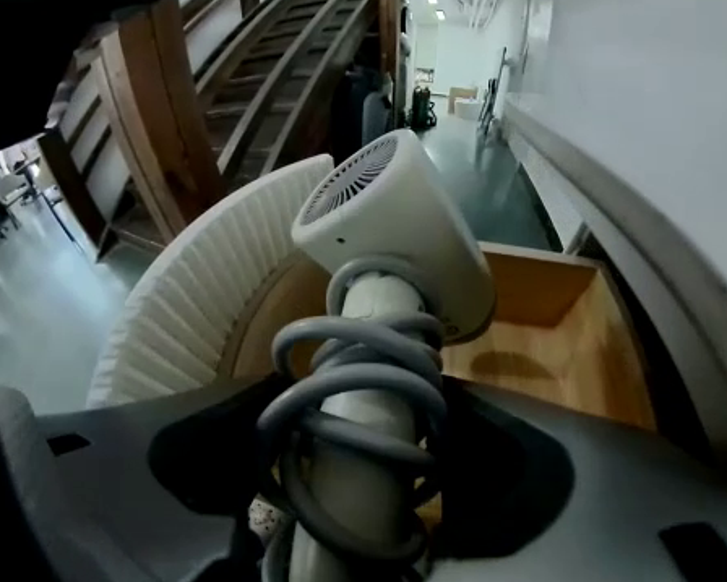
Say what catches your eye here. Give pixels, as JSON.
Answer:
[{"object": "open drawer", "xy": [560, 354]}, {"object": "white hair dryer", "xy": [391, 222]}, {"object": "wooden staircase", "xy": [276, 10]}]

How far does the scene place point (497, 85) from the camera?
2288 mm

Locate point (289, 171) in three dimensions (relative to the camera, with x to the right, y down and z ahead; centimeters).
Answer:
(-6.0, -9.6, 17.6)

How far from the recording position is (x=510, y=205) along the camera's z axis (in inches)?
55.73

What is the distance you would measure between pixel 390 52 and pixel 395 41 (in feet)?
0.344

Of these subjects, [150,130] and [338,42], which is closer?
[150,130]

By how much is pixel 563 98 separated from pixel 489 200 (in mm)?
851

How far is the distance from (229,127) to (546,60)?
2.398 m

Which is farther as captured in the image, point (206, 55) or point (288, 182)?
point (206, 55)

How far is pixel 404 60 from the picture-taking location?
1.746 m

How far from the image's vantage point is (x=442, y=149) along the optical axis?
2.206m

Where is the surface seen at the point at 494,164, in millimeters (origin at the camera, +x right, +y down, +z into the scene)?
(1242, -1149, 1932)

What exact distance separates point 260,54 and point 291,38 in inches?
10.17

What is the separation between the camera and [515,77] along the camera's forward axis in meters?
1.994

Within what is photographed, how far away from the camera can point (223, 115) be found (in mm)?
1047

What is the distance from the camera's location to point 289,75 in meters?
0.653

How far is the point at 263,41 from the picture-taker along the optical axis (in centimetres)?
118.0

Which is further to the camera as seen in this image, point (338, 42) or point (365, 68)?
point (365, 68)
